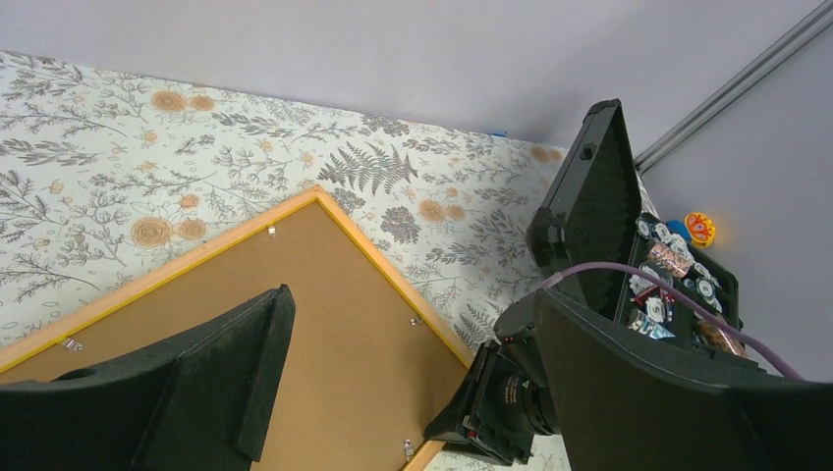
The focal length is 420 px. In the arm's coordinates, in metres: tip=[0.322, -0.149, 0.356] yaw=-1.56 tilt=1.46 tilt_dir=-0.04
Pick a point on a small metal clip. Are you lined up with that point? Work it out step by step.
Small metal clip: at (71, 343)
Spot straight below the gripper: (290, 434)
Offset right in the image ≈ -0.207 m
Offset up in the image ≈ 0.064 m
Image right, in the arm's axes = (cos(yaw), sin(yaw)) = (cos(-1.56), sin(-1.56)) = (0.011, -1.000)
Image up, in the arm's axes = (-sin(yaw), cos(yaw)) = (1.000, 0.011)
Move = offset right × image right + offset up × image up = -0.207 × (0.011, -1.000) + 0.064 × (1.000, 0.011) = (0.062, 0.208) m
Goal = tip + move = (0.322, -0.149) + (0.062, 0.208) = (0.384, 0.059) m
Length of the move = √(0.062² + 0.208²) = 0.217 m
Lined up (within 0.02 m)? 0.217 ≥ 0.02, so no
